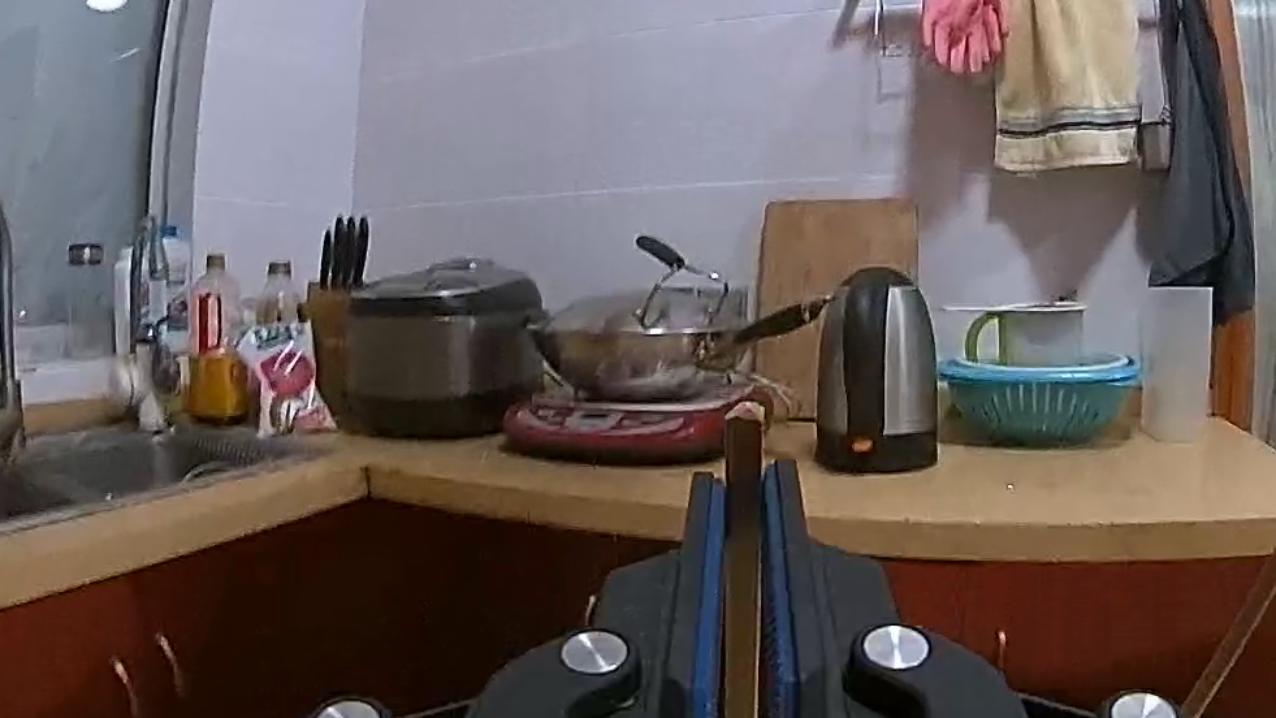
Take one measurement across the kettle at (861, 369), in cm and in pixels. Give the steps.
Physical size ~ 13.8 cm
Edge pixels: (820, 368), (936, 371)
Size in pixels = sqrt((936 - 820)**2 + (371 - 368)**2) = 116 px
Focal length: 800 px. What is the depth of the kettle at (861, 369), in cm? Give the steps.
Depth = focal length * physical size / size in pixels = 800 * 13.8 / 116 = 95.2 cm
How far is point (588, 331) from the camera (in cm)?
102.4
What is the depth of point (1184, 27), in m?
1.063
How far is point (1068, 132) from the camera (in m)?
1.090
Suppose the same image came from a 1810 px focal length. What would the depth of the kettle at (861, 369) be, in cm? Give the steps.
Depth = focal length * physical size / size in pixels = 1810 * 13.8 / 116 = 215.3 cm
